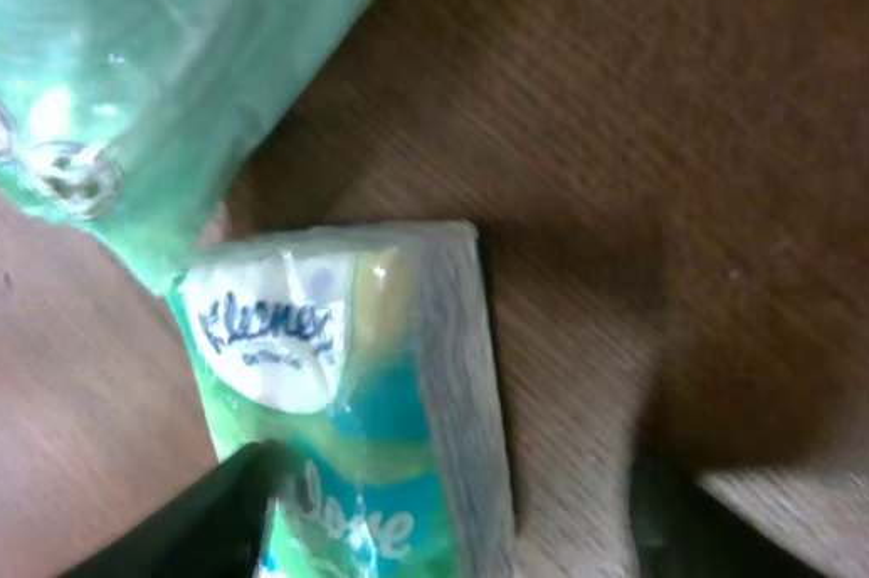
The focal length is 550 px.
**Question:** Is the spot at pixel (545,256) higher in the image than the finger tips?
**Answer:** yes

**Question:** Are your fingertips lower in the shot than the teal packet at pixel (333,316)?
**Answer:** yes

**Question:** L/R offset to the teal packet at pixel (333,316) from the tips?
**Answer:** 0.015 meters left

